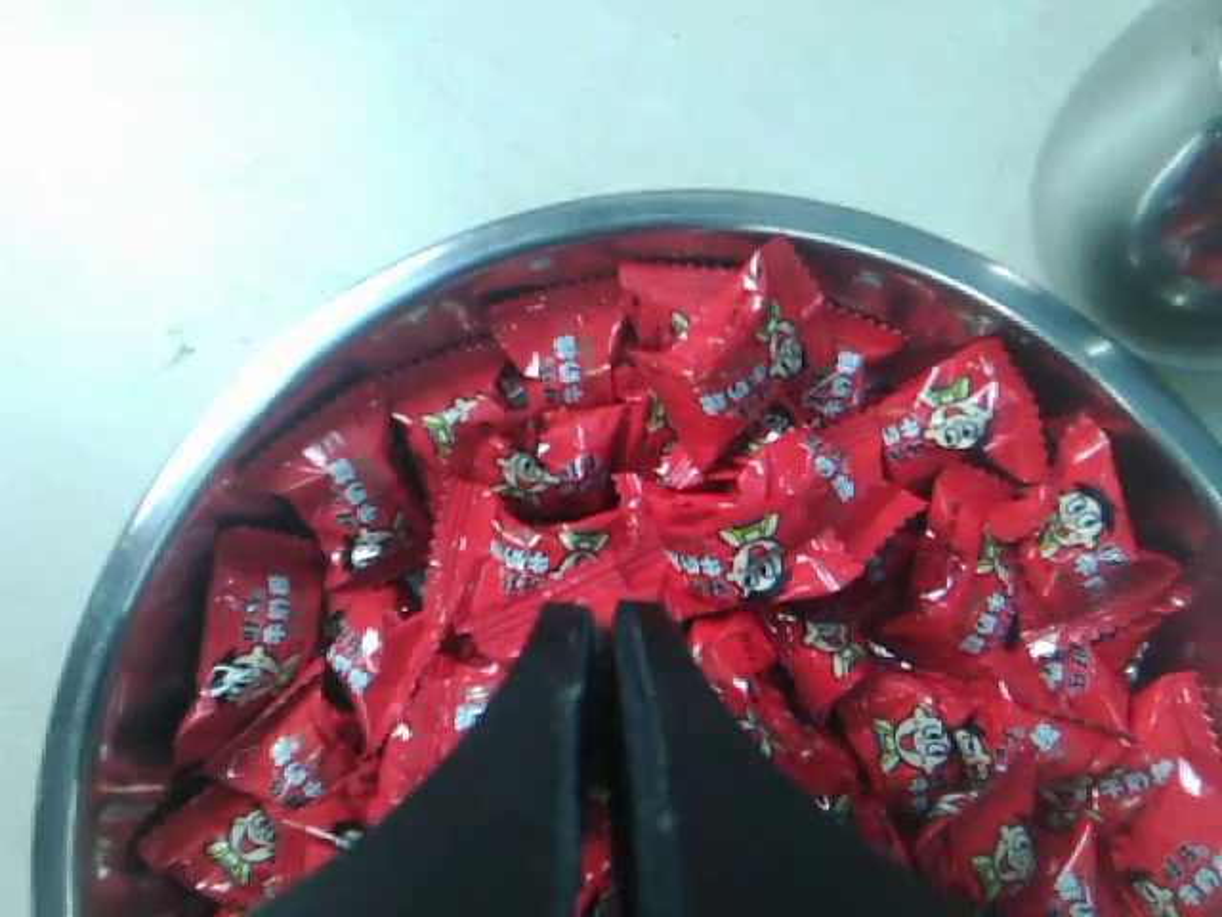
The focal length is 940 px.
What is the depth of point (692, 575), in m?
0.169
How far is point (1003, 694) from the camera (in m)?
0.177
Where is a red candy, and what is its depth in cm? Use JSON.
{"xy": [264, 587], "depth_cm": 18.8}
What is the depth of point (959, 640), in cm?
18.6
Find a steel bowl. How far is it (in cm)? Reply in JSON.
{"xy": [128, 669], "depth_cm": 17.5}
